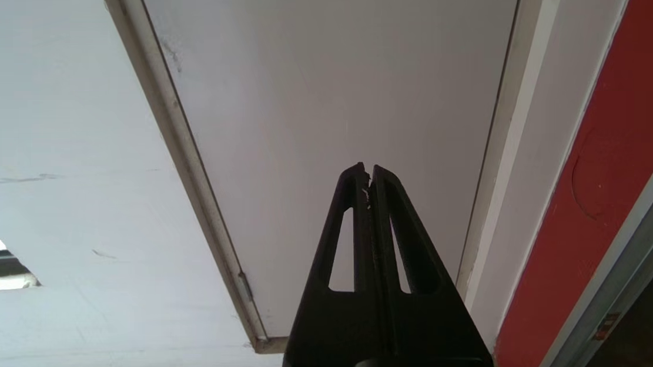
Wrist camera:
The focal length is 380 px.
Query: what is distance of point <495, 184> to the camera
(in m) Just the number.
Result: 0.705
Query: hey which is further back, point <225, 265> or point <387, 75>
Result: point <225, 265>
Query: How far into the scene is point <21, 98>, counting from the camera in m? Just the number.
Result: 0.568
